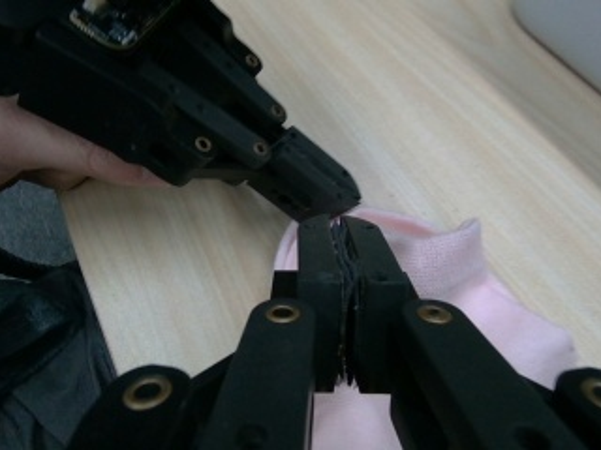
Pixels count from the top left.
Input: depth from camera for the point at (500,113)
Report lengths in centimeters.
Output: 20.3 cm.
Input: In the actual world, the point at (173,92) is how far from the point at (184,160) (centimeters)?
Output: 2.1 cm.
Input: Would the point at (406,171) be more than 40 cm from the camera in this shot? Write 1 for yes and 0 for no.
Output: 0
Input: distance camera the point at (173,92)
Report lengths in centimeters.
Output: 12.3 cm.
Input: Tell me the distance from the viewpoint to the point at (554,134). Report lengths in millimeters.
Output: 196 mm.
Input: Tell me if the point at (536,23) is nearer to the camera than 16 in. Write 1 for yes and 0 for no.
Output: 1
